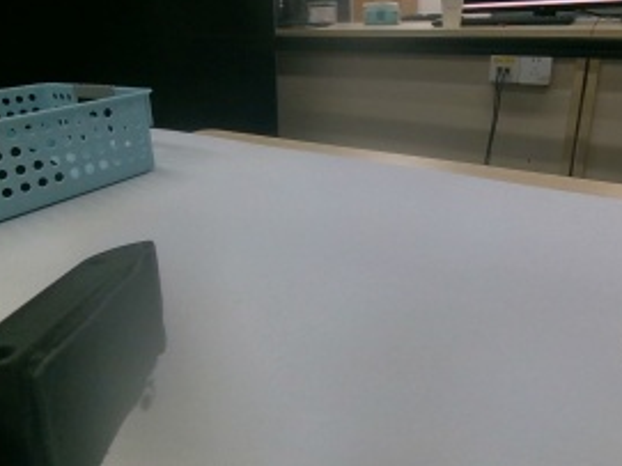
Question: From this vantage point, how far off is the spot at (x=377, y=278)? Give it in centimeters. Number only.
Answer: 31.0

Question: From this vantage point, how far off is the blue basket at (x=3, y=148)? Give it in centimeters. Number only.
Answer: 41.9

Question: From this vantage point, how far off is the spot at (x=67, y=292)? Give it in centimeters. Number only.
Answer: 7.4

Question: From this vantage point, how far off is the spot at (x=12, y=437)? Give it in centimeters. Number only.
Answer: 5.9

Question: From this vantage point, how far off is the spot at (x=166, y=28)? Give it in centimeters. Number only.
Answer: 117.3

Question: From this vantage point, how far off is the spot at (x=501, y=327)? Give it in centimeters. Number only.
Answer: 25.5

